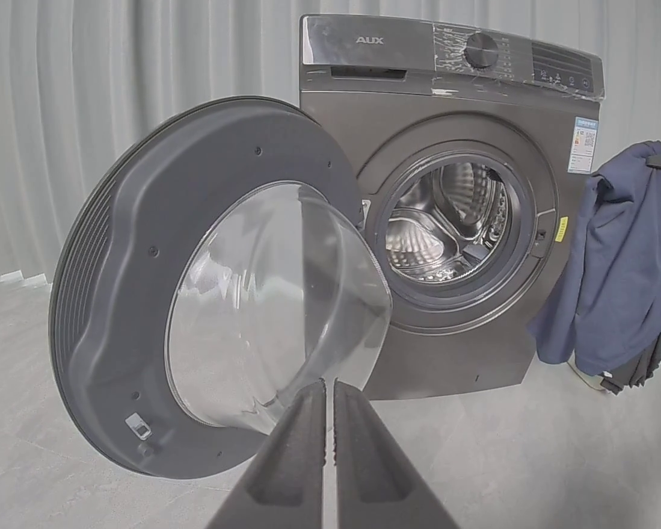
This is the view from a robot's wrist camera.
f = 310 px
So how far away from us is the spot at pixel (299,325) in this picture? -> About 43.4cm
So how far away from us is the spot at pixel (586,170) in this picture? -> About 51.3cm
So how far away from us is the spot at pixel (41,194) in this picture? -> About 97.0cm
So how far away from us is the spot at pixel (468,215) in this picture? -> About 84.7cm
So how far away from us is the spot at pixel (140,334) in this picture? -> About 21.7cm
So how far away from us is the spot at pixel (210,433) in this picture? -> About 31.3cm
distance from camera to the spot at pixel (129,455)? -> About 23.0cm
